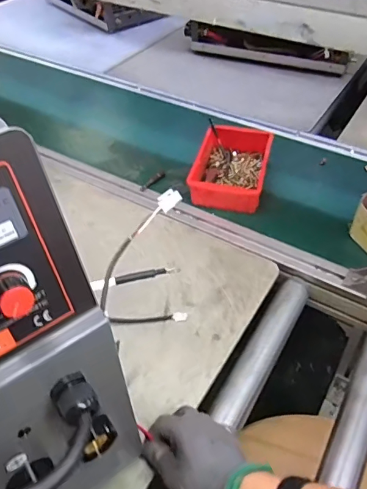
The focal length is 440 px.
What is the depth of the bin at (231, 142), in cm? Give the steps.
Edge pixels: (237, 126), (219, 210)
True span ~ 16.7 cm
Span in pixels = sqrt((237 - 219)**2 + (210 - 126)**2) = 86 px
Depth = focal length * true span / span in pixels = 440 * 16.7 / 86 = 85.4 cm
